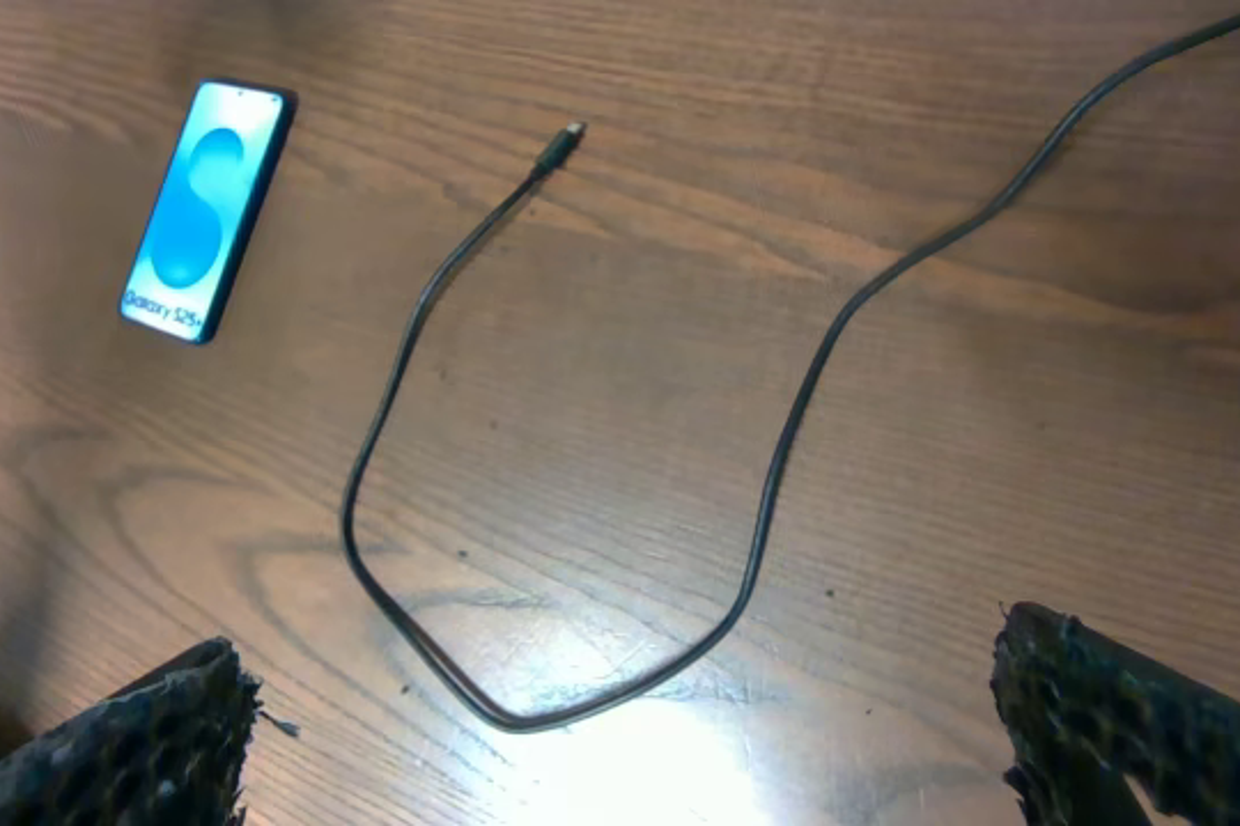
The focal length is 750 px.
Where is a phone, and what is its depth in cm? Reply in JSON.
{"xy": [239, 118], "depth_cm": 44.3}
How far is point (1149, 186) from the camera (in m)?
0.299
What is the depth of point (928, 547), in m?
0.306
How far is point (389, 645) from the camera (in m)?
0.376
